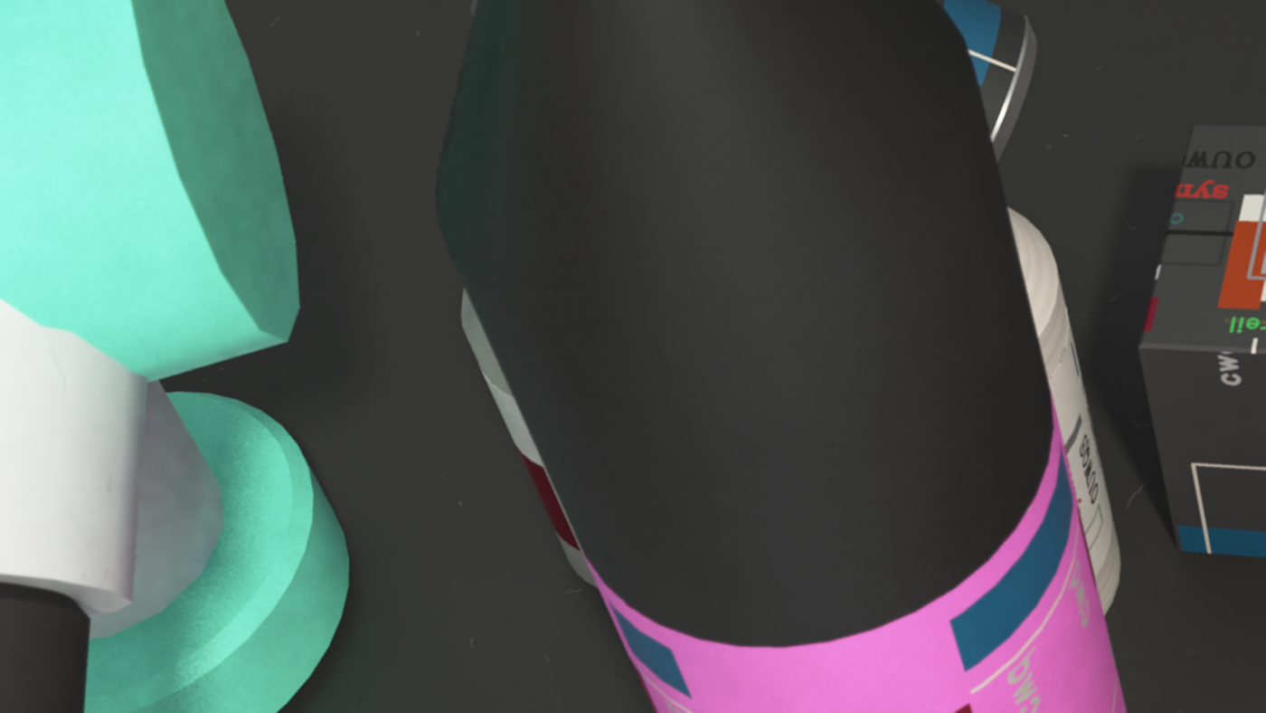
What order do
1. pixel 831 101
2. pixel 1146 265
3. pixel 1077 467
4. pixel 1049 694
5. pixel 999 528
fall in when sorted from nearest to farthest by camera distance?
pixel 831 101 → pixel 999 528 → pixel 1049 694 → pixel 1077 467 → pixel 1146 265

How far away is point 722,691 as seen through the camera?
0.472 metres

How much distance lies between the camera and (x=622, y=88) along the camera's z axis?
390mm

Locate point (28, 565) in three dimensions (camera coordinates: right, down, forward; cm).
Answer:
(-9.5, 3.3, 42.7)

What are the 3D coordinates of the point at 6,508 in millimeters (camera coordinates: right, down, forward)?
(-98, 24, 426)

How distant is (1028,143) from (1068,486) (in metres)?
0.277

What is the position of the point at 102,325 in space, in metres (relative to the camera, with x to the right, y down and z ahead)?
(-0.085, -0.005, 0.438)

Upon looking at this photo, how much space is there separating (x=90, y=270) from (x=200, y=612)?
0.245 meters

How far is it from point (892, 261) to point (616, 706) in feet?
0.894

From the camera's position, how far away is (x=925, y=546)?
0.445 metres

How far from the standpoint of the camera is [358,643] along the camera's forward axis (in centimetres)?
68.9

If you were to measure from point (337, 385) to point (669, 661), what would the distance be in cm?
29.6

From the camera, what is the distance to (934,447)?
0.433 meters

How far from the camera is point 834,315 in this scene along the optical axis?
1.324ft

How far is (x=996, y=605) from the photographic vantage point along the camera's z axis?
46.5cm

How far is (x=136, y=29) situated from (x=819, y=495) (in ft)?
0.422

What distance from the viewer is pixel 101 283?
432 mm

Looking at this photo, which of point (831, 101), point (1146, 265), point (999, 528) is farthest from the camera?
point (1146, 265)

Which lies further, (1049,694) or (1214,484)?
(1214,484)

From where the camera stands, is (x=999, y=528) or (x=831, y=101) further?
(x=999, y=528)

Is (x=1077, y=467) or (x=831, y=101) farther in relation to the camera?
(x=1077, y=467)

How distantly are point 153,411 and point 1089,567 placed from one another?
0.809 feet

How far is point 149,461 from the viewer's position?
0.648m
